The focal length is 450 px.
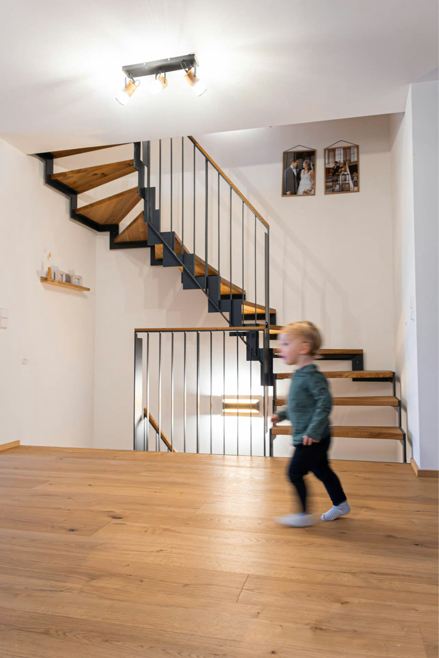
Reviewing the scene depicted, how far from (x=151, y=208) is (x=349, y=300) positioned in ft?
7.61

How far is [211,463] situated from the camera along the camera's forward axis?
292 cm

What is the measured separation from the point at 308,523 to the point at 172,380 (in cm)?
176

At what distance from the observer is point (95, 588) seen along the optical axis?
4.52ft

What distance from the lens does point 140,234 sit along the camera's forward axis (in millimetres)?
5160

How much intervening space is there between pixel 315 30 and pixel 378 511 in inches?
95.5

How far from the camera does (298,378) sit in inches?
74.6

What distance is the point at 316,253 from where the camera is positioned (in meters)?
5.00

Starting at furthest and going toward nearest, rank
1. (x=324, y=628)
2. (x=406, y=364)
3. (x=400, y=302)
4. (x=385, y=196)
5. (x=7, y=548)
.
(x=385, y=196), (x=400, y=302), (x=406, y=364), (x=7, y=548), (x=324, y=628)

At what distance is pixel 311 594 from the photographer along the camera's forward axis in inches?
52.7

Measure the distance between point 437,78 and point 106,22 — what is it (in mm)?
1989

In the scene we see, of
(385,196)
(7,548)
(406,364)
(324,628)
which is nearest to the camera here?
(324,628)

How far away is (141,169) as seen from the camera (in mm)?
4078

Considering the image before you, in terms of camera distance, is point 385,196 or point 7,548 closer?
point 7,548

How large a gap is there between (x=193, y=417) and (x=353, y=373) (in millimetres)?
1994

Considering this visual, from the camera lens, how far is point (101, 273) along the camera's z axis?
550 centimetres

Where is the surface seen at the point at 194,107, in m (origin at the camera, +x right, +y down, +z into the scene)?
(-0.17, -1.55, 3.13)

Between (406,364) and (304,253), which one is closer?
(406,364)

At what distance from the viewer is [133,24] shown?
7.56ft

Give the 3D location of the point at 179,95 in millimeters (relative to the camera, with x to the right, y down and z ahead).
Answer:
(-265, -1548, 2965)

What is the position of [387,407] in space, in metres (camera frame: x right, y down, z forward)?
(1.74, 0.81, 4.64)

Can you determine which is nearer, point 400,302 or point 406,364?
point 406,364

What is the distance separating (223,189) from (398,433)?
3.33m
